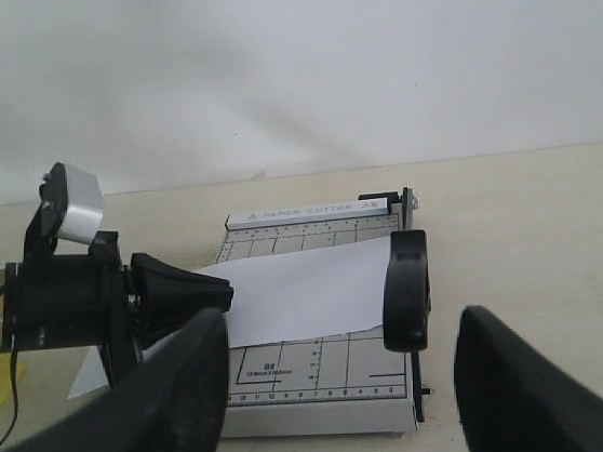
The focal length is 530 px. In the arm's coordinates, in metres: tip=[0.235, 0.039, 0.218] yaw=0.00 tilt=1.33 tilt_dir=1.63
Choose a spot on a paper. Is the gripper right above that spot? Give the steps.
Paper: at (320, 292)
Going straight down, the gripper lands: below the picture
Error right in the picture ~ -0.055 m
Error up in the picture ~ 0.235 m
Picture right, in the arm's axes = (cos(yaw), sin(yaw)) = (cos(0.00), sin(0.00)) = (1.000, 0.000)
Picture up, in the arm's axes = (-sin(yaw), cos(yaw)) = (0.000, 1.000)
Move = error right * picture right + error up * picture up = -0.055 * (1.000, 0.000) + 0.235 * (0.000, 1.000) = (-0.055, 0.235) m
New position = tip + move = (0.235, 0.039) + (-0.055, 0.235) = (0.180, 0.274) m
Distance to move = sqrt((-0.055)**2 + 0.235**2) = 0.241 m
Lined up (within 0.02 m)? 0.241 >= 0.02, so no
